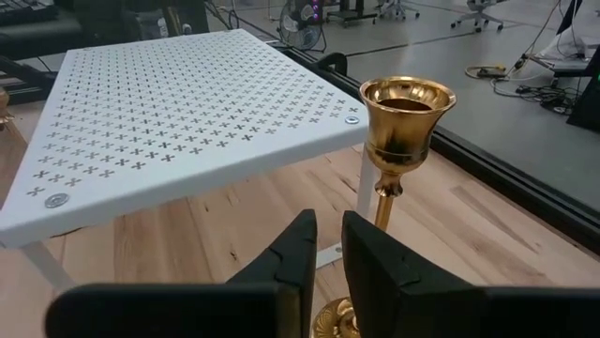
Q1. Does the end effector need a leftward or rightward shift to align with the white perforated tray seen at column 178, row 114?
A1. left

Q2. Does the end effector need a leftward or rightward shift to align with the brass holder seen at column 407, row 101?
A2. right

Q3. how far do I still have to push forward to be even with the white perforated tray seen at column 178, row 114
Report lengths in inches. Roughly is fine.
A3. 5 inches

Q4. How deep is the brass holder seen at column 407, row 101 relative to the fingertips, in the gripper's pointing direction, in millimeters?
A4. 17 millimeters

